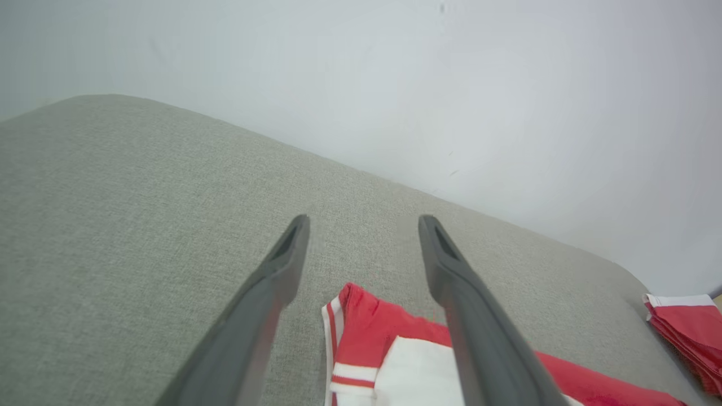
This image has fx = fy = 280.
Question: What is the depth value of the surface at 560,72 in centimetres? Leave out the unit.
Answer: 45.7

Question: Tell me how far into the scene the surface at 537,228 sits, measured from the camera. Report lengths in centimetres. Leave out the unit.
Answer: 66.1

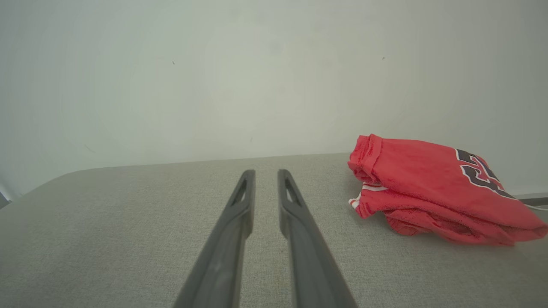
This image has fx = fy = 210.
Question: What is the depth value of the surface at 186,120 in centimetres? Leave out the unit.
Answer: 63.3

Question: Tell me how far into the scene the surface at 342,244 sits, measured from the camera. Report lengths in centimetres. Leave out the unit.
Answer: 25.8

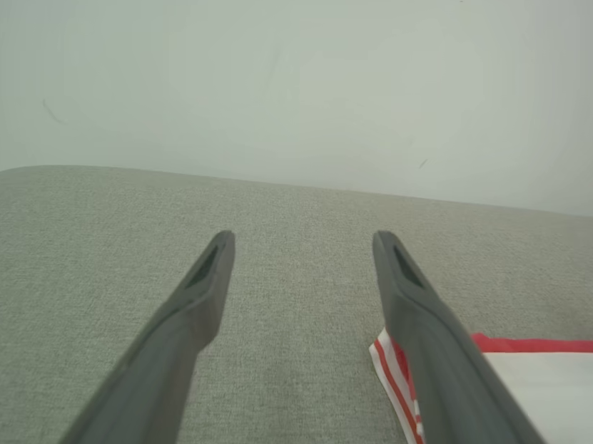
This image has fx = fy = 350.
Question: What is the depth value of the surface at 215,432 in centimetres? Leave out the unit.
Answer: 16.3

Question: Tell me how far into the scene the surface at 479,241 sits, measured from the camera. Report lengths in centimetres. Leave out the unit.
Answer: 34.6

